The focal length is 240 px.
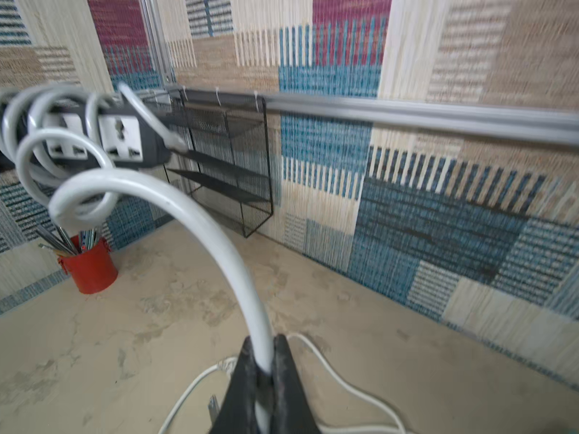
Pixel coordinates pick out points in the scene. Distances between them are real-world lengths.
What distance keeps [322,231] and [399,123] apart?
0.298 metres

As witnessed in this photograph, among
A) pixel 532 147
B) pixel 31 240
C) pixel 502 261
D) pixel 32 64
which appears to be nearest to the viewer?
pixel 532 147

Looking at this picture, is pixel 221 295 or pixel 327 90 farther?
pixel 221 295

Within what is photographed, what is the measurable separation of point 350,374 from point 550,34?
520 mm

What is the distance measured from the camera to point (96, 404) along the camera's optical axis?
0.386 m

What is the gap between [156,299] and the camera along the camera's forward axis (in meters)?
0.561

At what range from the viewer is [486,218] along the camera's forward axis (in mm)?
439

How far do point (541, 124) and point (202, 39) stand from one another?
0.674m

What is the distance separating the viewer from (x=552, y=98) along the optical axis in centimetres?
34.2

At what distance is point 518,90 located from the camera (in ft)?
1.163

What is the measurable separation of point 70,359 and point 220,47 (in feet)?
2.351

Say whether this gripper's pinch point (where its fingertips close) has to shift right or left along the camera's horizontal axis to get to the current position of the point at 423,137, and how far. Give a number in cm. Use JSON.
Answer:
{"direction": "right", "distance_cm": 23.4}

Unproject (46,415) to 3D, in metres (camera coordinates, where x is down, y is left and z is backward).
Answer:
(0.310, 0.409, -0.370)

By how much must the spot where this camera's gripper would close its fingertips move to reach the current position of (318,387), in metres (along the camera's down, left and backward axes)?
(0.225, -0.058, -0.339)

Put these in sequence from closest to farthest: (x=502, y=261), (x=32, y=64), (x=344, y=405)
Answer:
(x=344, y=405) → (x=502, y=261) → (x=32, y=64)

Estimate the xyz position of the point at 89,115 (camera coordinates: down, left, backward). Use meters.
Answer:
(-0.078, 0.166, -0.184)

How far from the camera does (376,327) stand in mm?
530

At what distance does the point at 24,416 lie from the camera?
0.365m

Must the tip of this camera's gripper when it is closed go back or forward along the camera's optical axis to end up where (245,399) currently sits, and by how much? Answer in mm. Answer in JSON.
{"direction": "back", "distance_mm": 31}

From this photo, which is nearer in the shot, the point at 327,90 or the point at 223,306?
the point at 327,90

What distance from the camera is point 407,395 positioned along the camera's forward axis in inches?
17.06

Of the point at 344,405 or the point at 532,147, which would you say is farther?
the point at 344,405

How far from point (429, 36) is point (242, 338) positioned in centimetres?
57.7

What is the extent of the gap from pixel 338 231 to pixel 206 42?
21.90 inches

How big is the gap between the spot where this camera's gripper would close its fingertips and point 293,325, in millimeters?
460

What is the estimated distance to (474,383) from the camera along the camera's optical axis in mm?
456

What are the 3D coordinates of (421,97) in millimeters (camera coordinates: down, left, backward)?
(-180, -209, -417)
